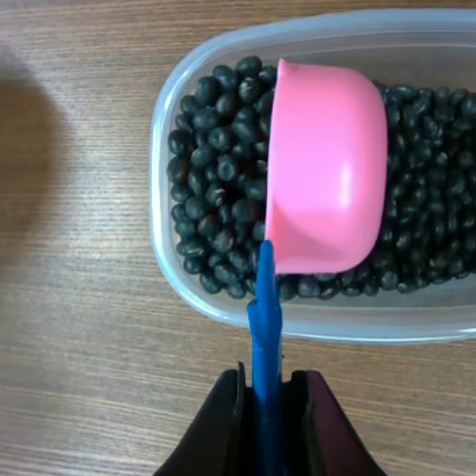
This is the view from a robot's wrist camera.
Q1. Length of the pink scoop?
Options: 2cm | 7cm | 3cm | 14cm
A1. 7cm

Q2. the pink scoop broader than 2cm
Options: Yes | No
A2. Yes

Q3. Estimate depth: the pink scoop.
Options: 14cm | 9cm
A3. 14cm

